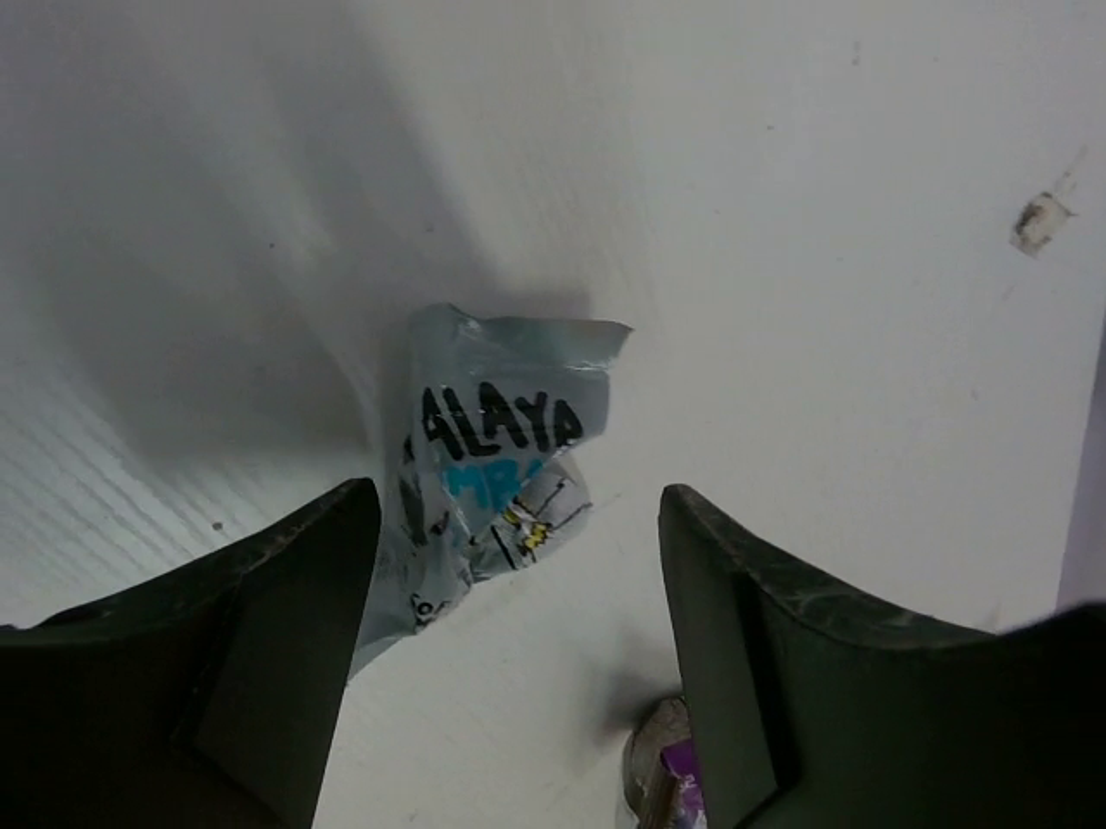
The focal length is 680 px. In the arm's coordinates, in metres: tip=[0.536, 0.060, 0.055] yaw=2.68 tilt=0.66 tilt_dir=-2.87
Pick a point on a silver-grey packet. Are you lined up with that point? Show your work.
Silver-grey packet: at (498, 434)
Going straight down, the gripper lands at: (501, 483)
Error right in the picture: about 0.000 m
Error up in the picture: about 0.011 m
Picture right, in the arm's axes = (cos(yaw), sin(yaw)) = (cos(2.68), sin(2.68)) = (-0.895, 0.445)
Picture up, in the arm's axes = (-sin(yaw), cos(yaw)) = (-0.445, -0.895)
Move = error right * picture right + error up * picture up = 0.000 * (-0.895, 0.445) + 0.011 * (-0.445, -0.895) = (-0.005, -0.010) m
Target = tip + move = (0.536, 0.060) + (-0.005, -0.010) = (0.531, 0.050) m
Length of the move = sqrt((-0.005)^2 + (-0.010)^2) = 0.011 m
Lined up (within 0.02 m)? 0.011 < 0.02, so yes
